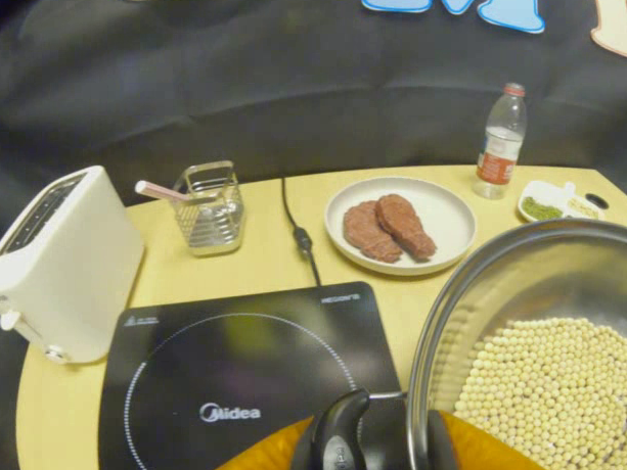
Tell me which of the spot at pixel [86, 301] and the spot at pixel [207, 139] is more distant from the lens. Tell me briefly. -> The spot at pixel [207, 139], I'd say.
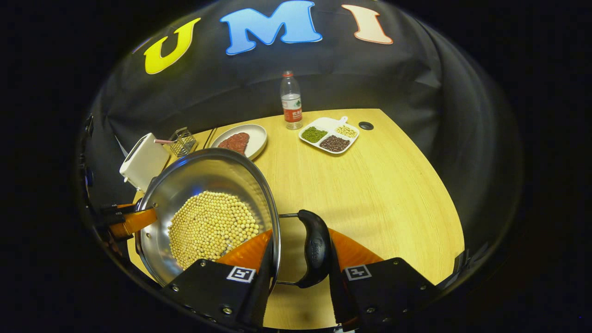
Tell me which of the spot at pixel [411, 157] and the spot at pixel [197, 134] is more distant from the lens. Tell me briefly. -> The spot at pixel [197, 134], I'd say.
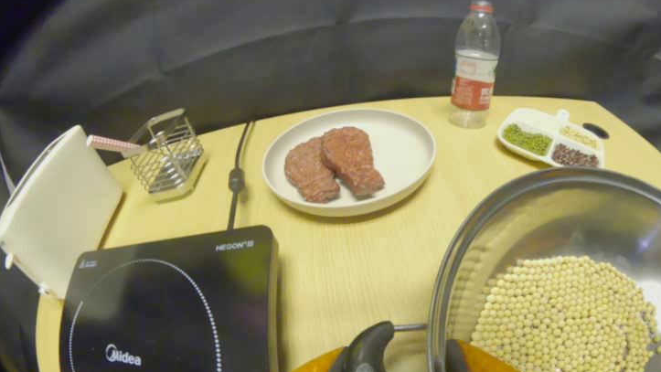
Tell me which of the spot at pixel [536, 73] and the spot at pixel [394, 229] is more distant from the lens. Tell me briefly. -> The spot at pixel [536, 73], I'd say.
